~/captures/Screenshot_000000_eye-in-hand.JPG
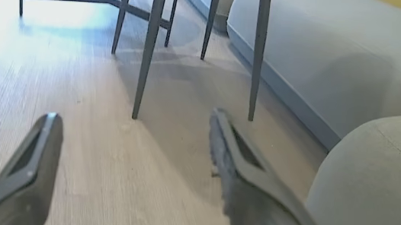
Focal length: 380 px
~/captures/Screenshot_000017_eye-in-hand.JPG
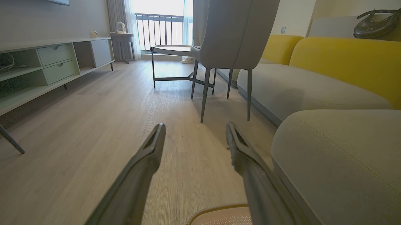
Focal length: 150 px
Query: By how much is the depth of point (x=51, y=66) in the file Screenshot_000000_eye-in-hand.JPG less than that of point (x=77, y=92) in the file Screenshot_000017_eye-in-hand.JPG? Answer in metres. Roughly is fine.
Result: 0.4 m
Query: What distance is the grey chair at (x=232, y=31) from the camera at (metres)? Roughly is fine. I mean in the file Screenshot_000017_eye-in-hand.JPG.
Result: 0.9 m
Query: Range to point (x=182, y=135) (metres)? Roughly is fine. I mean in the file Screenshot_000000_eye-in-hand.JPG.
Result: 1.1 m
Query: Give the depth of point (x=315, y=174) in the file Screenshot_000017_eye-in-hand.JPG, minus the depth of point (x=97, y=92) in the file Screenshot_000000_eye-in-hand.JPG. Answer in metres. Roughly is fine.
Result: -0.7 m
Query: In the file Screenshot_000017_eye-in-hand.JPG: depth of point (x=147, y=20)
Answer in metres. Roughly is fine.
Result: 3.5 m
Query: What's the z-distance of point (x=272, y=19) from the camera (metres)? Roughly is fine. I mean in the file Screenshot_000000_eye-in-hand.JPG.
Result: 1.4 m
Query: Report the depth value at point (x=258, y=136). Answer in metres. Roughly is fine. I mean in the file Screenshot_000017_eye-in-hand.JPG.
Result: 1.1 m
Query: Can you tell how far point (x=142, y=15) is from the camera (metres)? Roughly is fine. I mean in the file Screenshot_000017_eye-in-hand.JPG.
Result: 3.5 m
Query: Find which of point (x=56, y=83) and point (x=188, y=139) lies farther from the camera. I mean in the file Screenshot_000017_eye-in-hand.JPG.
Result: point (x=56, y=83)
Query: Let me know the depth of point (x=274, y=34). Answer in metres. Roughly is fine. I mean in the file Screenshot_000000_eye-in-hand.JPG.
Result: 1.4 m
